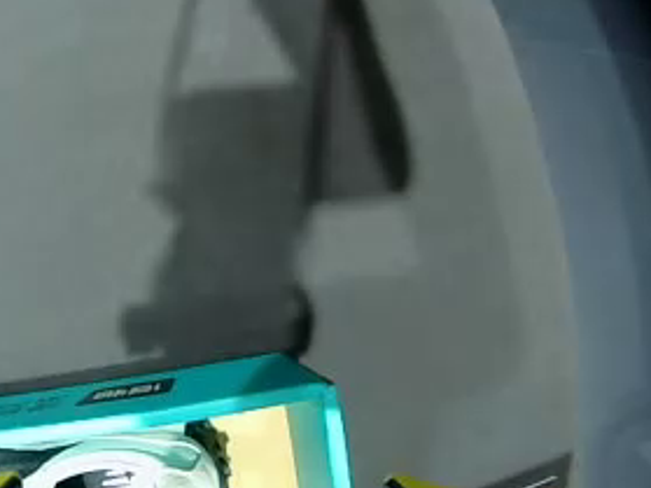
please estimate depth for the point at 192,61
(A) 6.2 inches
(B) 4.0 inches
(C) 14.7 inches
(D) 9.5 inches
(C) 14.7 inches
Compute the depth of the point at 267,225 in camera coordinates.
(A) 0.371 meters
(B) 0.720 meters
(A) 0.371 meters
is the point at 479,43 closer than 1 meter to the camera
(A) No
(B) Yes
(B) Yes
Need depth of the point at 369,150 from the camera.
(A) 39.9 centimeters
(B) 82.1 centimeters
(A) 39.9 centimeters
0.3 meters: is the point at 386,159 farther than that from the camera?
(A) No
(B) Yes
(B) Yes
